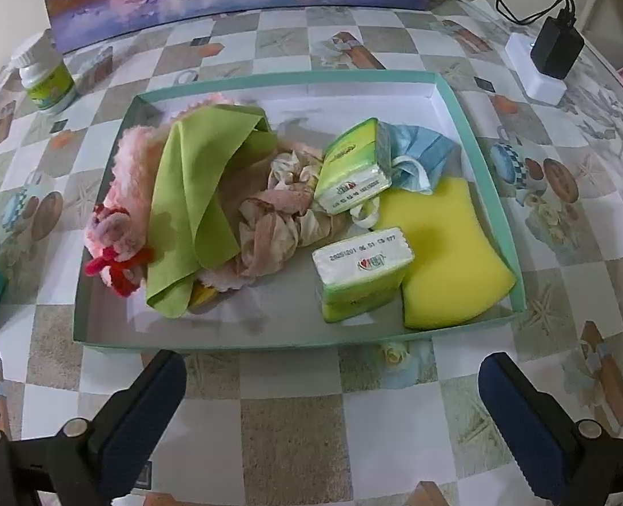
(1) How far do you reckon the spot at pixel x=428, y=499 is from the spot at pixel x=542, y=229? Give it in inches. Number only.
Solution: 8.8
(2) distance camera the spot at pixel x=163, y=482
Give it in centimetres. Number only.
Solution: 16.8
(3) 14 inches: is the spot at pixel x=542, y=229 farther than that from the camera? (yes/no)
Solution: no
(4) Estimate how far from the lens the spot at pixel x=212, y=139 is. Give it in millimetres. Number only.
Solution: 199
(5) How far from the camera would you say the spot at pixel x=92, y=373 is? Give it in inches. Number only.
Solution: 8.0
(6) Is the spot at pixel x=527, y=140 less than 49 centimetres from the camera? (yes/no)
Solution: yes
